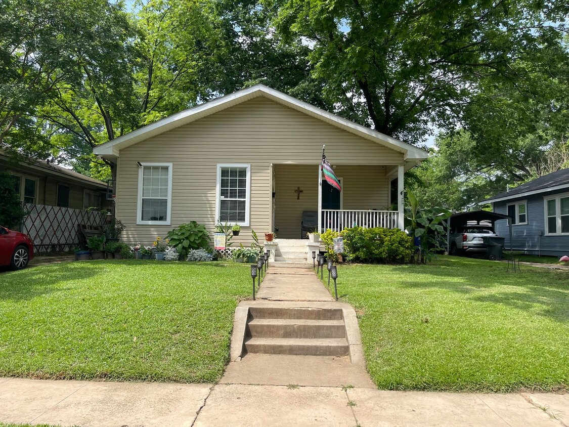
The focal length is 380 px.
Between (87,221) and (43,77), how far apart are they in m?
6.31

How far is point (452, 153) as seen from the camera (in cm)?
3566

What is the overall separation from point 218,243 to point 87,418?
8569 mm

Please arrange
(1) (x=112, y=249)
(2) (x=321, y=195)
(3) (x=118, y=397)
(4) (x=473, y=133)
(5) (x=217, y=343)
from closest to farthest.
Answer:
(3) (x=118, y=397)
(5) (x=217, y=343)
(1) (x=112, y=249)
(2) (x=321, y=195)
(4) (x=473, y=133)

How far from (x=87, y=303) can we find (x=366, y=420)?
13.9 feet

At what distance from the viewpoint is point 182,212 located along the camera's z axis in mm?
12078

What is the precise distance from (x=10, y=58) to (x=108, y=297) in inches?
346

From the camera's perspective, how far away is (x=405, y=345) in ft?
14.8

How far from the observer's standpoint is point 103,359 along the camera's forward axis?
416 cm

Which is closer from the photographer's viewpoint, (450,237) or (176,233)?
(176,233)

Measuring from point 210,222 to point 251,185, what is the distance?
172 centimetres

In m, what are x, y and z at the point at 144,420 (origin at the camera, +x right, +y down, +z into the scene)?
(-1.16, 1.71, 3.17)

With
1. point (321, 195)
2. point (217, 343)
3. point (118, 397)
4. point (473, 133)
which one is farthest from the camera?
point (473, 133)

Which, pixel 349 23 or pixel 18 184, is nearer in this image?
pixel 349 23

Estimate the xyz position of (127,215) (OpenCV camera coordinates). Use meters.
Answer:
(-4.94, 0.06, 12.01)

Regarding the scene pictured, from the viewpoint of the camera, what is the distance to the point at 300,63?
19.8 metres

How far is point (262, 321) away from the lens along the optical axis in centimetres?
538

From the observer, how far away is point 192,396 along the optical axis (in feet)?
11.8

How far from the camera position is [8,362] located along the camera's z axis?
411 centimetres

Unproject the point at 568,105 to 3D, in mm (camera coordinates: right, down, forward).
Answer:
(10605, -4029, 14266)

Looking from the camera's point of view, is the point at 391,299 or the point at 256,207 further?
the point at 256,207

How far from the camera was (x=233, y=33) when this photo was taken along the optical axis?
68.2 ft

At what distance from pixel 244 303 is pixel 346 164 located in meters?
7.47
